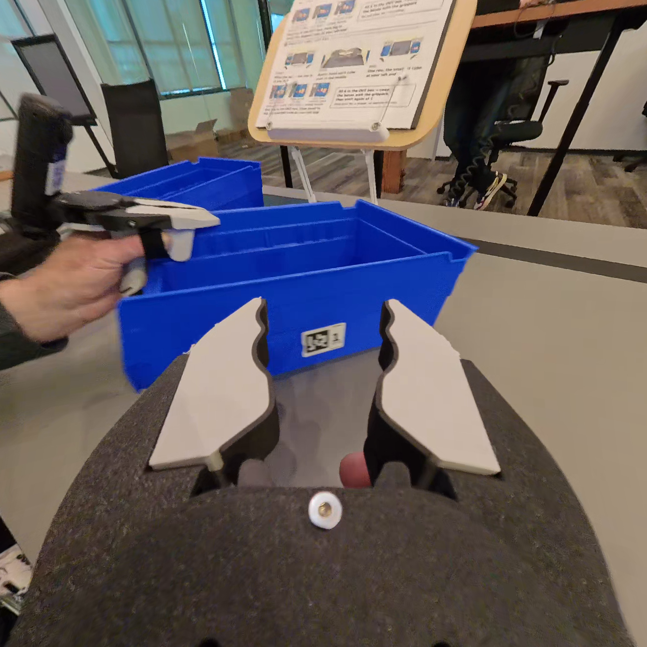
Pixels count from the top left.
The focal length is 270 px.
What's the distance from my viewpoint to the instruction board at (350, 70)?
Options: 48.7 inches | 16.7 inches | 83.2 inches | 28.5 inches
Answer: 16.7 inches
Does the small black-and-white tag at (324, 339) appear closer to the camera than the point at (177, 119) in this picture?
Options: Yes | No
Answer: Yes
Check whether the distance from the camera to the point at (317, 324) is below 20 inches.
Options: Yes | No
Answer: Yes
For the point at (351, 33) and the point at (567, 139), which is farther from the camera?
Options: the point at (351, 33) | the point at (567, 139)
Answer: the point at (567, 139)
